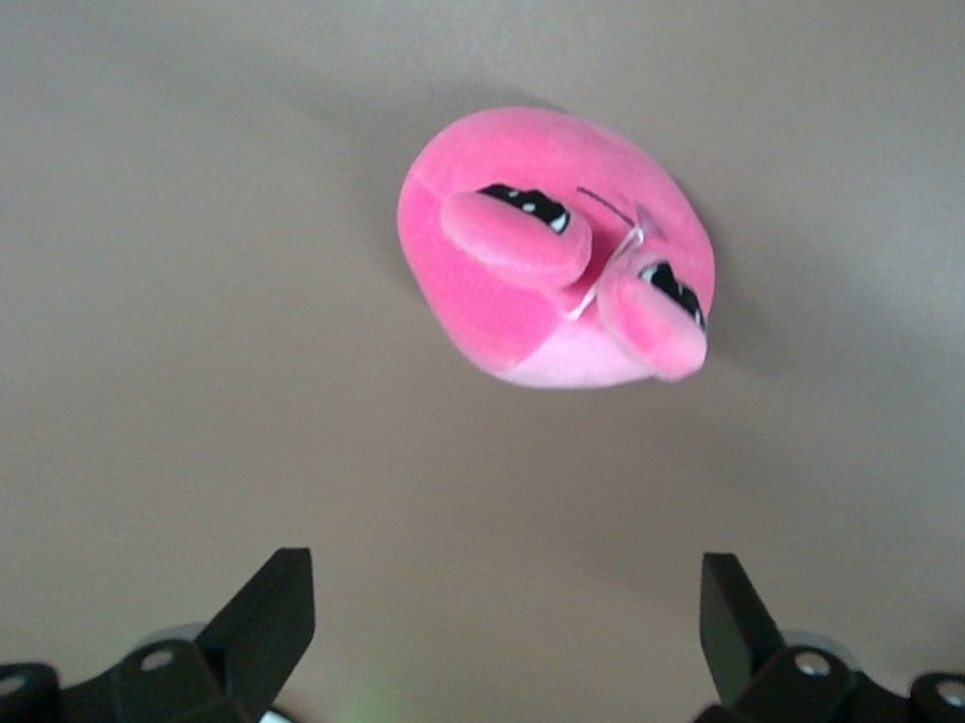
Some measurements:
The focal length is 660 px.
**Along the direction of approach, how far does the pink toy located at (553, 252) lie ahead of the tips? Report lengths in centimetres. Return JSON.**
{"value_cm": 8.0}

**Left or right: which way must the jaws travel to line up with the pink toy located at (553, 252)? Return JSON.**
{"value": "right"}

